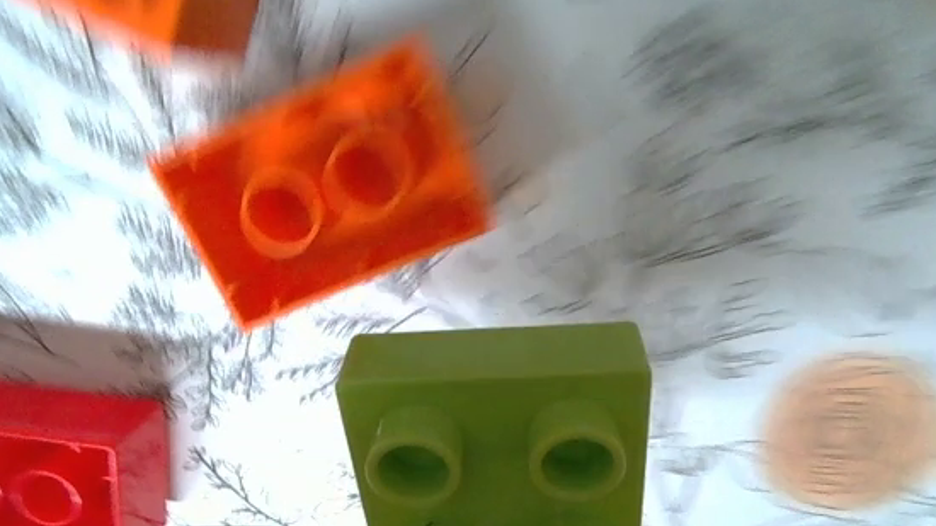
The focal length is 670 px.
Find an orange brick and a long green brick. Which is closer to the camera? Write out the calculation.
Orange brick: pixel (344, 182), depth ≈ 10.8 cm
Long green brick: pixel (499, 441), depth ≈ 7.2 cm
Compare the depths: 7.2 < 10.8
Closer: long green brick
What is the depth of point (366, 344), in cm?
7.5
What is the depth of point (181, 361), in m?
0.142
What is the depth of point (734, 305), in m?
0.136
